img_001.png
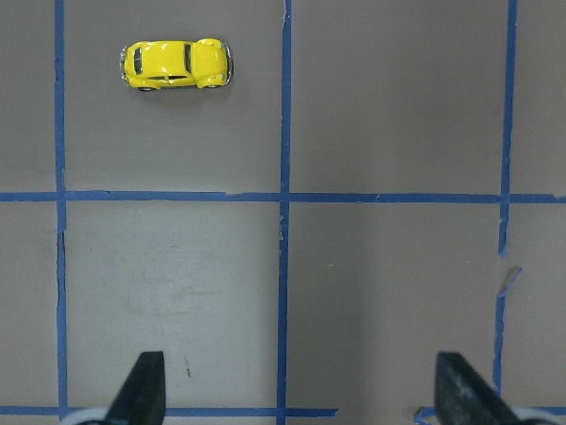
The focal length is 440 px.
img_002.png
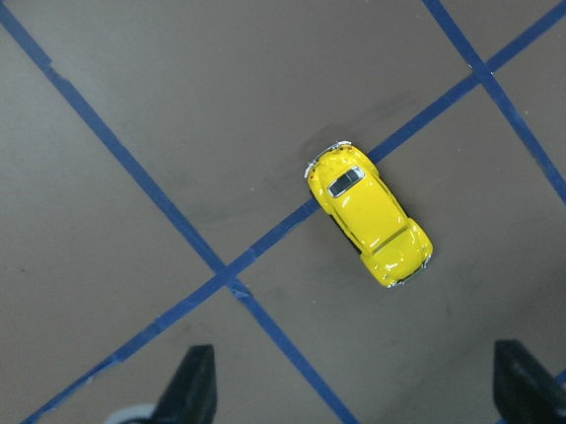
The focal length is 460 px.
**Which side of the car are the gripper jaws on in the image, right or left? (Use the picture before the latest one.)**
Right

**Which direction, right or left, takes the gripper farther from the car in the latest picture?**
Left

